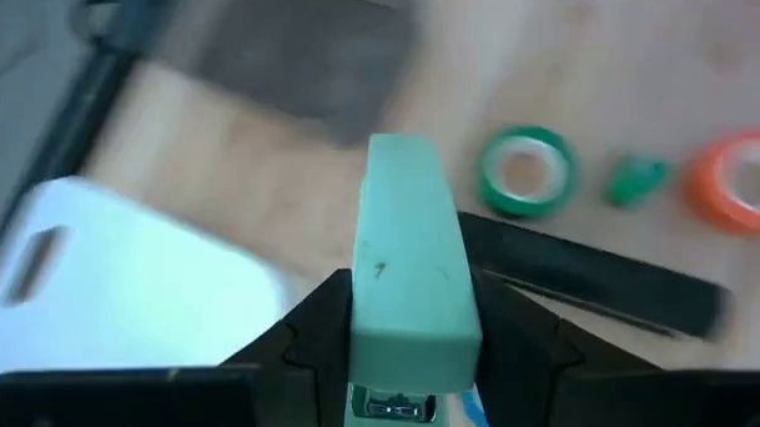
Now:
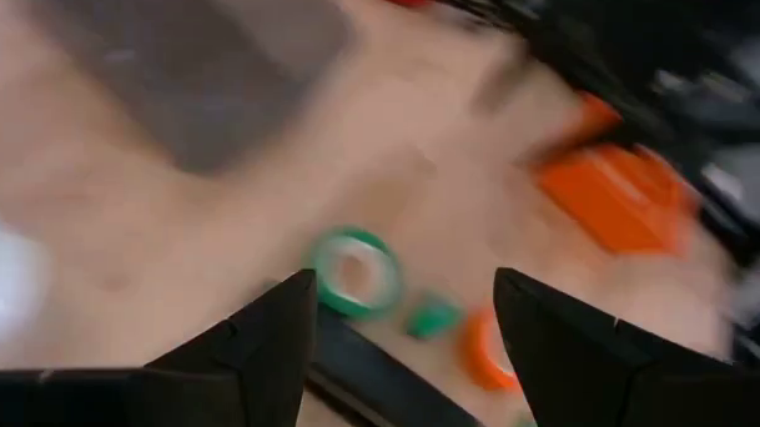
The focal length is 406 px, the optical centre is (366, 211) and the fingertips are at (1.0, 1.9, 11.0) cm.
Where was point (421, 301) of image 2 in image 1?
[618, 167]
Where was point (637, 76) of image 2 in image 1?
out of view
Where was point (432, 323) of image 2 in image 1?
[636, 189]
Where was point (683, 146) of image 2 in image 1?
out of view
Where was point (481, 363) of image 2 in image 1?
[722, 209]
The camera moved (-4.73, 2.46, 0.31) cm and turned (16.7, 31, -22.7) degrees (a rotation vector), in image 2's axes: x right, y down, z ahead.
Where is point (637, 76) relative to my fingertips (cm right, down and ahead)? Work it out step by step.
Same point in image 1: out of view, so can't triangulate
Depth: about 23.4 cm
Right of the camera: about 15.8 cm
Down from the camera: about -7.9 cm
Offset = (right, down, depth) - fingertips = (15.8, -7.9, 23.4) - (1.0, 1.9, 11.0) = (14.8, -9.8, 12.4) cm
Would closing now pinch that exact spot? no
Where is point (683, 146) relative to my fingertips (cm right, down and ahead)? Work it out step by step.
Same point in image 1: out of view, so can't triangulate
Depth: about 23.3 cm
Right of the camera: about 18.5 cm
Down from the camera: about -3.8 cm
Offset = (right, down, depth) - fingertips = (18.5, -3.8, 23.3) - (1.0, 1.9, 11.0) = (17.5, -5.7, 12.3) cm
Would closing now pinch that exact spot? no
